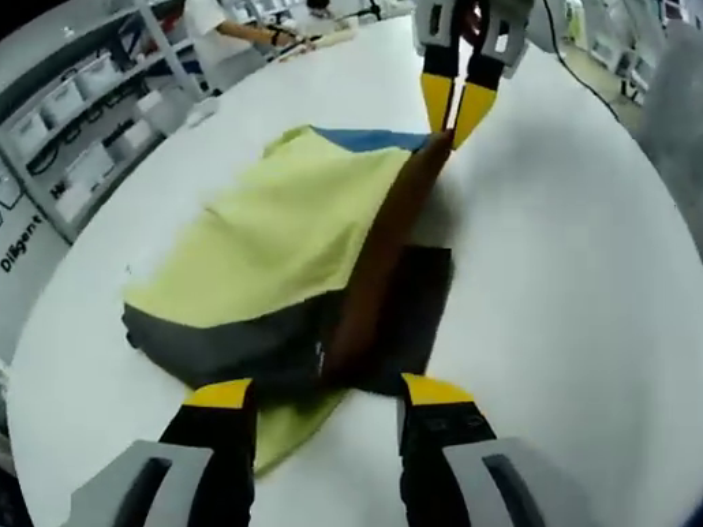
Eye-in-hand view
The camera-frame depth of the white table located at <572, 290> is 12.7 cm.
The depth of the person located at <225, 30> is 97.1 cm.
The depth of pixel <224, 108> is 74.2 cm.
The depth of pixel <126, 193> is 58.3 cm.
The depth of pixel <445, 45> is 14.2 cm.
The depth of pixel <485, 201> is 18.8 cm.
